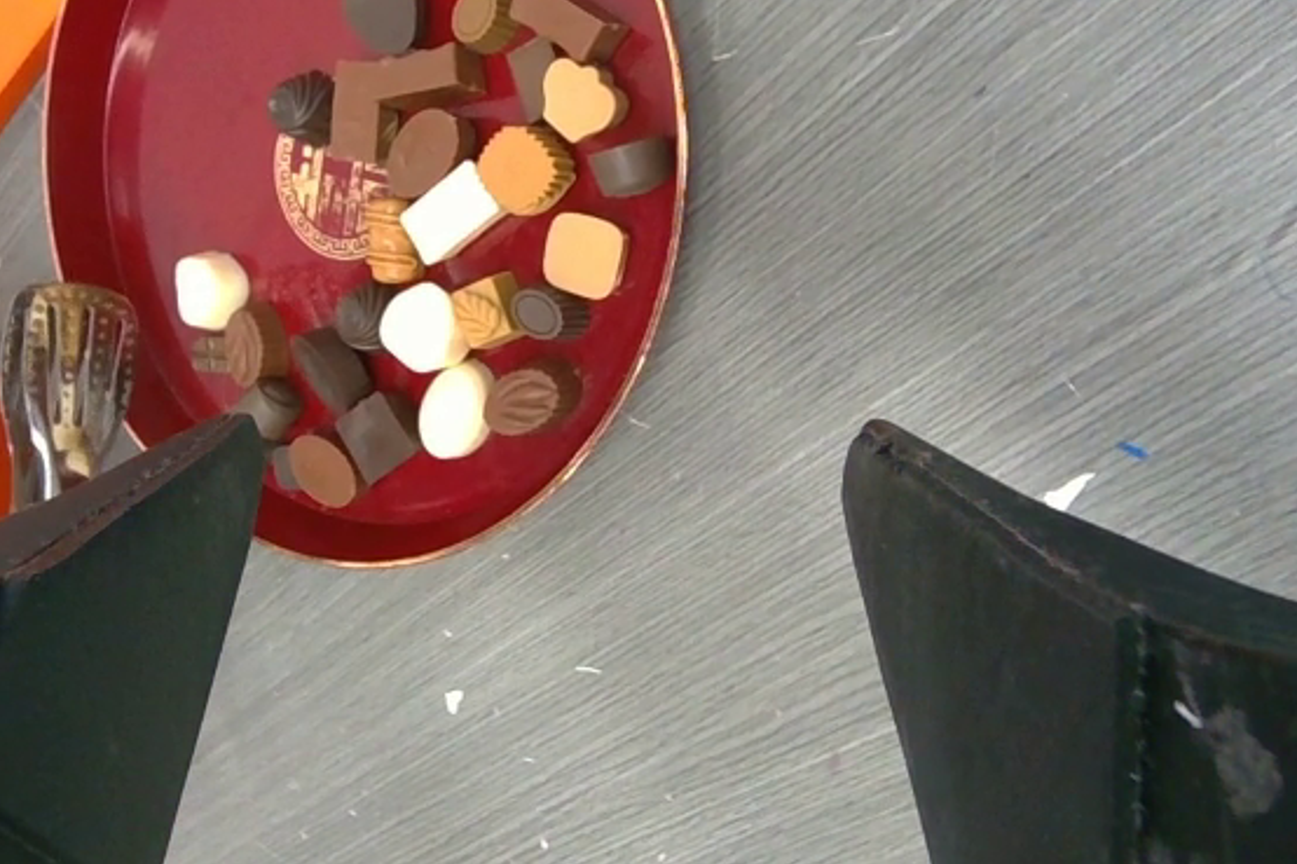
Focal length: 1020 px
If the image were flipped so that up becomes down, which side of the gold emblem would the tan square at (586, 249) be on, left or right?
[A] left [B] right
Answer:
B
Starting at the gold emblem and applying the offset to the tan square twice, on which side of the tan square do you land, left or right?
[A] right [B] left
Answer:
A
